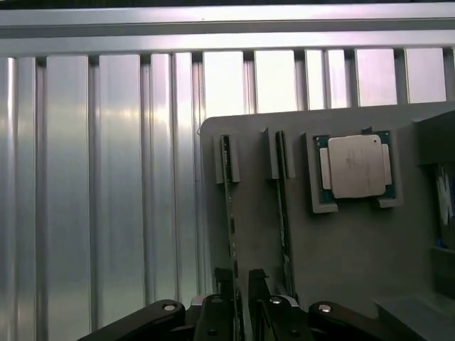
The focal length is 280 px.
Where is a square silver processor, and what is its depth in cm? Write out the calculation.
Pixel: (352, 159)
Edge pixels: (352, 135), (357, 198)
Apparent size = √((357 - 352)² + (198 - 135)²) = 63 px
Real size ≈ 4.3 cm
Depth = focal length × real size / apparent size = 280 × 4.3 / 63 = 19.1 cm
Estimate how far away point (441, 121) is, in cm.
18.5
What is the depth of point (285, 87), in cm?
21.5
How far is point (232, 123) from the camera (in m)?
0.207
